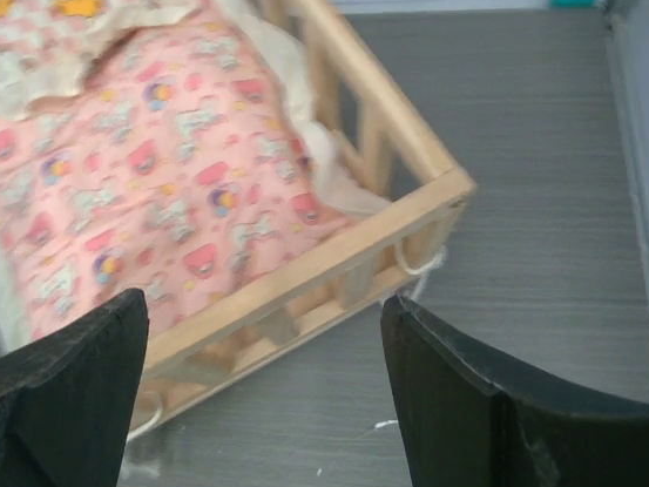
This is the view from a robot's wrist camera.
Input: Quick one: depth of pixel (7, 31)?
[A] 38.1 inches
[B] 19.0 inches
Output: [B] 19.0 inches
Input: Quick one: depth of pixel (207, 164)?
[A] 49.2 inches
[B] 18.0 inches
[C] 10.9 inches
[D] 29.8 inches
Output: [B] 18.0 inches
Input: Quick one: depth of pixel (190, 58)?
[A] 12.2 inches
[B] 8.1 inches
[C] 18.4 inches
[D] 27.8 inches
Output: [C] 18.4 inches
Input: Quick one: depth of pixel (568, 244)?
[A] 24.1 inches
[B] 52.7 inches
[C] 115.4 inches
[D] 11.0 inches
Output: [A] 24.1 inches
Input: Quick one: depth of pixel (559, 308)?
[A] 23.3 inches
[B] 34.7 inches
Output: [A] 23.3 inches
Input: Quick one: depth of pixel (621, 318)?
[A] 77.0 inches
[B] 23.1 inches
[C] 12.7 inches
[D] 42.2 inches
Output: [B] 23.1 inches
